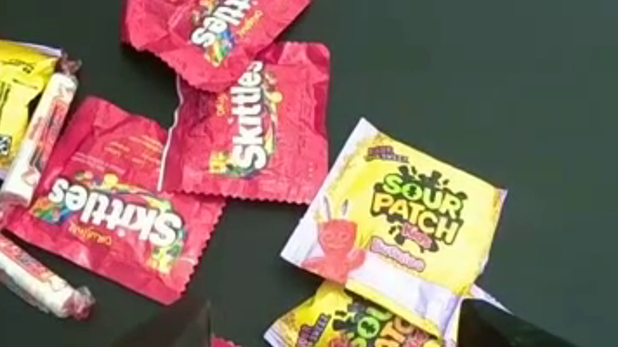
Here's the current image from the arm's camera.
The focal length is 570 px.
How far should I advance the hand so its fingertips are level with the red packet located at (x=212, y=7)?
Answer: 19.1cm ahead.
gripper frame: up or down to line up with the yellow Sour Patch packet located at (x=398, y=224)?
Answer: In the end effector's frame, the vertical direction toward the yellow Sour Patch packet located at (x=398, y=224) is down.
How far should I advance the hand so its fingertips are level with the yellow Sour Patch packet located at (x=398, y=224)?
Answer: 12.2cm ahead.
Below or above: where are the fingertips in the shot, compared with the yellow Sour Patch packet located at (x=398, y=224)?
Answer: The fingertips appear below the yellow Sour Patch packet located at (x=398, y=224) in the shot.
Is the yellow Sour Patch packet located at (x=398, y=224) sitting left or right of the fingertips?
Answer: Right for the yellow Sour Patch packet located at (x=398, y=224).
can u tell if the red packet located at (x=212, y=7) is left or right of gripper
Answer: Easy: left.
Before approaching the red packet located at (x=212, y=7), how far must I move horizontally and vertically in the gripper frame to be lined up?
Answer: The sideways and vertical offset from the gripper's axis to the red packet located at (x=212, y=7) is 4.9cm to the left and 5.6cm up.
